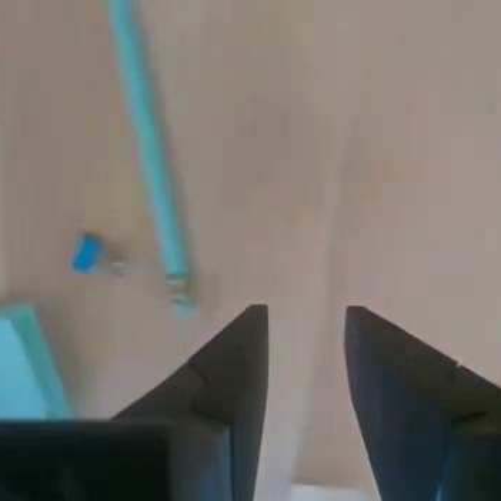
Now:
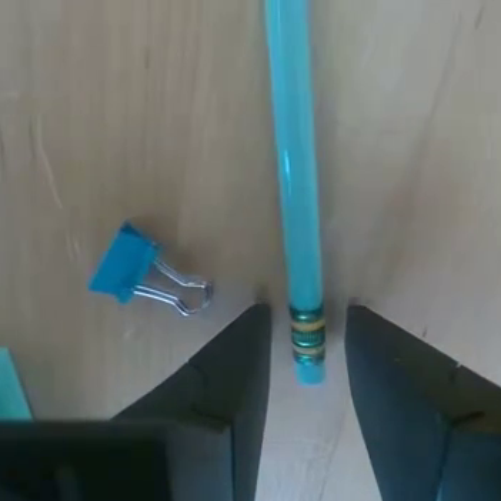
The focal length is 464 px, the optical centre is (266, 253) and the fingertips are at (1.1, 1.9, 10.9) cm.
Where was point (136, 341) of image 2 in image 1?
[96, 293]
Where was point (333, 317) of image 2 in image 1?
[197, 279]
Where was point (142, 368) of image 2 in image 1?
[100, 306]
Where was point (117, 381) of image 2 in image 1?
[91, 313]
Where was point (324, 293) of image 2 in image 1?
[187, 265]
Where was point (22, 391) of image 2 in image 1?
[39, 324]
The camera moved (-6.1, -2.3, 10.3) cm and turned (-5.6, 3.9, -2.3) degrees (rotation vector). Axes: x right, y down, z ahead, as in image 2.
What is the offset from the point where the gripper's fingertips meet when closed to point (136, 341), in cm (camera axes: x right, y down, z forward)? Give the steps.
Same point in image 1: (96, 293)
Lens distortion: small
Without the rotation = (96, 293) rotated by (5.6, -3.9, 2.3) degrees = (59, 240)
Parallax in y = 240 - 341 = -101 px
Pixels from centre = 240 - 253 = -13 px
Depth = (focal length * move down - pixels from centre * move ahead) / parallax = (464 * (-2.3) - (-13) * 10.3) / (-101) = (-1067.2 - (-133.9)) / (-101) = -933.3 / (-101) = 9.2 cm
Right of the camera = (x - centre x) * depth / focal length = (136 - 266) * 9.2 / 464 = -2.6 cm
Down from the camera = (y - centre y) * depth / focal length = (341 - 253) * 9.2 / 464 = 1.7 cm
Offset = (right, down, depth) - fingertips = (-2.6, 1.7, 9.2) - (1.1, 1.9, 10.9) = (-3.7, -0.2, -1.7) cm
Between the fingers? maybe
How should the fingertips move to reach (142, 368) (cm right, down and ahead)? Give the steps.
Same point in image 1: (100, 306)
Lens distortion: small
Without the rotation = (100, 306) rotated by (5.6, -3.9, 2.3) degrees = (63, 254)
Parallax in y = 254 - 368 = -114 px
Pixels from centre = 254 - 253 = 1 px
Depth = (focal length * move down - pixels from centre * move ahead) / parallax = (464 * (-2.3) - 1 * 10.3) / (-114) = (-1067.2 - 10.3) / (-114) = -1077.5 / (-114) = 9.5 cm
Right of the camera = (x - centre x) * depth / focal length = (142 - 266) * 9.5 / 464 = -2.5 cm
Down from the camera = (y - centre y) * depth / focal length = (368 - 253) * 9.5 / 464 = 2.4 cm
Offset = (right, down, depth) - fingertips = (-2.5, 2.4, 9.5) - (1.1, 1.9, 10.9) = (-3.6, 0.5, -1.4) cm
Between the fingers? maybe
